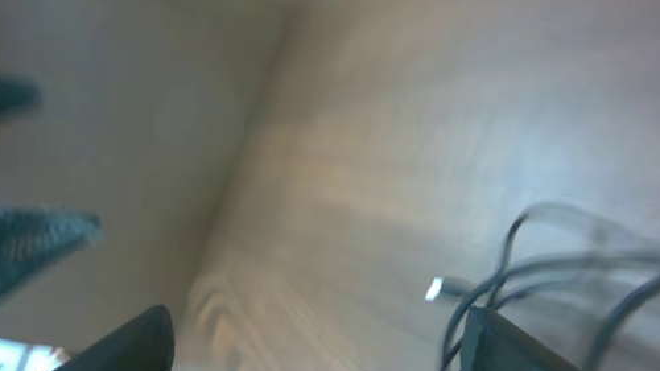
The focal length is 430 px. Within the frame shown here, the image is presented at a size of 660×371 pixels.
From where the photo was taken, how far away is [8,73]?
26.30 inches

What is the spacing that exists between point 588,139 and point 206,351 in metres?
0.62

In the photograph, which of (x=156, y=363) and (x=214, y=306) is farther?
(x=214, y=306)

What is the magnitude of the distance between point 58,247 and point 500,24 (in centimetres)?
35.1

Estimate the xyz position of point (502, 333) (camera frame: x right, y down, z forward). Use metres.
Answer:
(0.032, 0.028, 0.081)

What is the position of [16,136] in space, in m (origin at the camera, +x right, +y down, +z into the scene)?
(-0.508, -0.079, 0.679)

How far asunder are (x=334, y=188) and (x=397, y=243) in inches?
5.41

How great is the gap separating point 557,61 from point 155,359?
30.3cm

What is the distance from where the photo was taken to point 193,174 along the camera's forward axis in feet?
2.71

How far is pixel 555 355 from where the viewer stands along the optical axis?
0.237 feet

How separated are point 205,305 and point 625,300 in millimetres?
654

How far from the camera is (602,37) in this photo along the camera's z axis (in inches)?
10.48

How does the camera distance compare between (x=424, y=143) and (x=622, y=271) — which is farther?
(x=424, y=143)

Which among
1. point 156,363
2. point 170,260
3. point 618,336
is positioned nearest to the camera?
point 156,363

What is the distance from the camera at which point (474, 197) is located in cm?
31.6

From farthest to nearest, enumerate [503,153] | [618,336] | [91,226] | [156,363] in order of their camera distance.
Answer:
[503,153]
[91,226]
[618,336]
[156,363]

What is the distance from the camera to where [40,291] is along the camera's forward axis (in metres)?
0.73

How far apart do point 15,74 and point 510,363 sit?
83.2 cm

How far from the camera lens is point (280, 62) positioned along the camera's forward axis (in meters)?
0.79

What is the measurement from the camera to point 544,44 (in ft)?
0.99

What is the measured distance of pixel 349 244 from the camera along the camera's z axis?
432 millimetres

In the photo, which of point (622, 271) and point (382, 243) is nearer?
point (622, 271)

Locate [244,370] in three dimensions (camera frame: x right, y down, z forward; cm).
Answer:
(-10.8, 23.4, 54.7)
